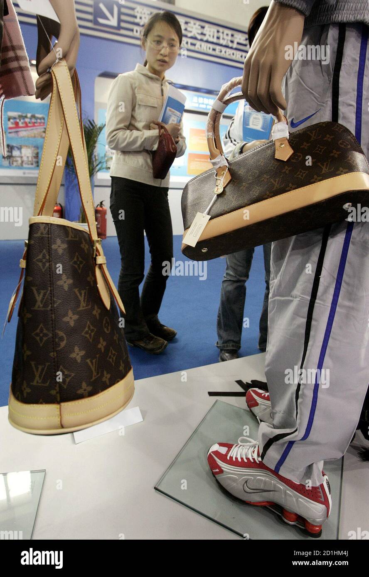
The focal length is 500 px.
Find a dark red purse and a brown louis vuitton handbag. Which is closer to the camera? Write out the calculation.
Dark red purse: at (163, 153), depth ≈ 165.7 cm
Brown louis vuitton handbag: at (66, 299), depth ≈ 79.8 cm
Comparison: 79.8 < 165.7
Answer: brown louis vuitton handbag
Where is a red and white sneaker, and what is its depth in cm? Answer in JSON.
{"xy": [268, 485], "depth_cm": 96.8}
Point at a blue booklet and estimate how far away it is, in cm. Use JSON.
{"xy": [256, 124], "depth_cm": 162.4}
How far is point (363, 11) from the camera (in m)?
0.77
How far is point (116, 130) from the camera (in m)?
1.68
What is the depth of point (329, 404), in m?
0.88
